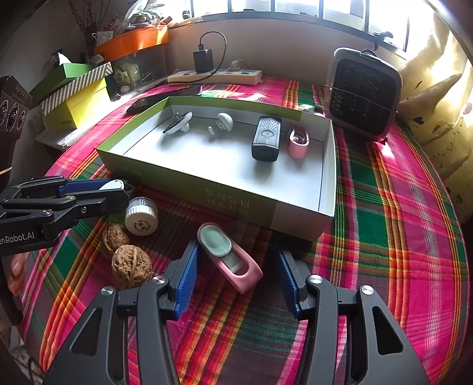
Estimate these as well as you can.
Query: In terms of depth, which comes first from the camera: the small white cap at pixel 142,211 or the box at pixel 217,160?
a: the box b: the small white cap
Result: b
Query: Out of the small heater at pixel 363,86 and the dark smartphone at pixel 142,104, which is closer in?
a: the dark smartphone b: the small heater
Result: b
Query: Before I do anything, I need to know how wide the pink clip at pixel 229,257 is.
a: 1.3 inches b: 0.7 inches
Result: b
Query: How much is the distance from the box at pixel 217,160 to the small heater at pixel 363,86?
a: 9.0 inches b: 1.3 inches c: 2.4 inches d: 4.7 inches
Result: a
